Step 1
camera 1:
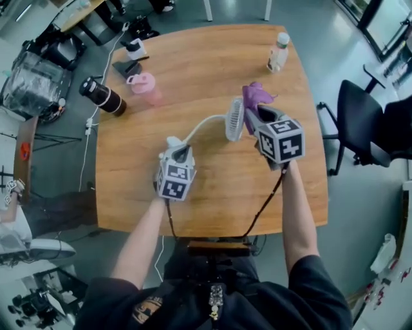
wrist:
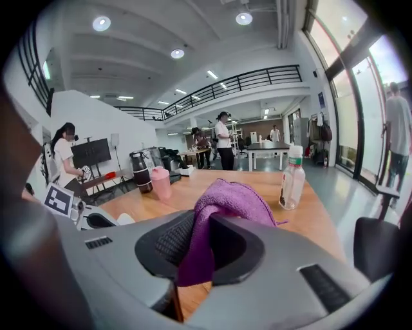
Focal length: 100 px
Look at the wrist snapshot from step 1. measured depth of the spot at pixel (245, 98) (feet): 10.3
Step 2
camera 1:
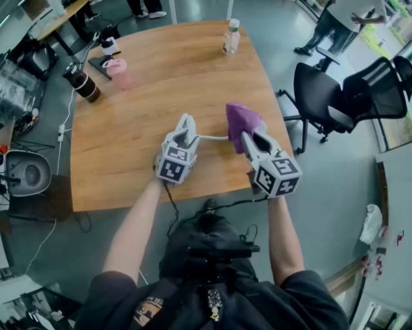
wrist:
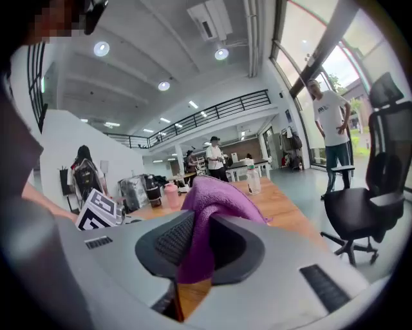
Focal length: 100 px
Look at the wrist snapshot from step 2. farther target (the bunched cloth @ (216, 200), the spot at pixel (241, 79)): spot at pixel (241, 79)
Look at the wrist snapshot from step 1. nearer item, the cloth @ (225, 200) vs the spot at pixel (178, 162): cloth @ (225, 200)
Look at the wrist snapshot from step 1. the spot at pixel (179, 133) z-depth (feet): 20.0
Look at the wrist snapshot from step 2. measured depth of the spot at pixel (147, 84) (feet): 11.3
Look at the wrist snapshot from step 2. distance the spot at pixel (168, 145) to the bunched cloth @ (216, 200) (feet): 18.2
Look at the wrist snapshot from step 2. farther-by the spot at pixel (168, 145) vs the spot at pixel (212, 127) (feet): 3.0
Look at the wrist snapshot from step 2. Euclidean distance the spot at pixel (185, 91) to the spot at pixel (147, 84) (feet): 6.2
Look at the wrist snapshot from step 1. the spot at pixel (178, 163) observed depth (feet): 10.1
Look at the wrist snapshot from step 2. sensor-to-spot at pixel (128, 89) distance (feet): 10.5
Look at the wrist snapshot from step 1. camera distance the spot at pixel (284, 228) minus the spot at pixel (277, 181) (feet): -0.8
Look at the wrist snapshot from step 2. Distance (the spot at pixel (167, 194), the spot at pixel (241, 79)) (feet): 18.2
